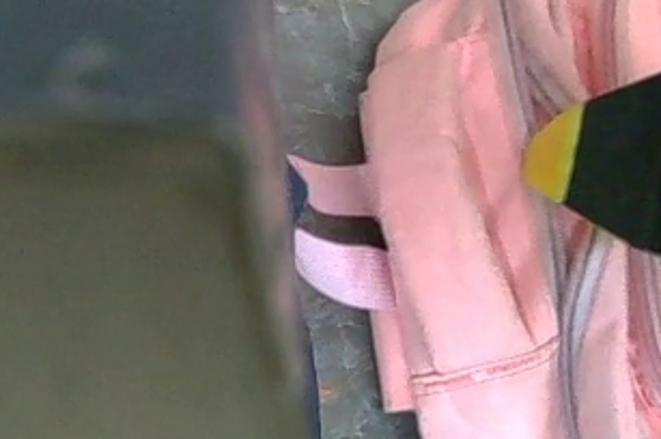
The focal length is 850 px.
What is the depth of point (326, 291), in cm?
34.6
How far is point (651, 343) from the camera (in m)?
0.331
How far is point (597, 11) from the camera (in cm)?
36.5
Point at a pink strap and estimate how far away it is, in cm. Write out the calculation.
Location: (349, 276)
Opposite edges: (336, 301), (349, 246)
Span in the image = sqrt((349 - 336)^2 + (301 - 246)^2) = 57 px
Actual span: about 2.3 cm
Depth = focal length * actual span / span in the image = 850 * 2.3 / 57 = 34.3 cm
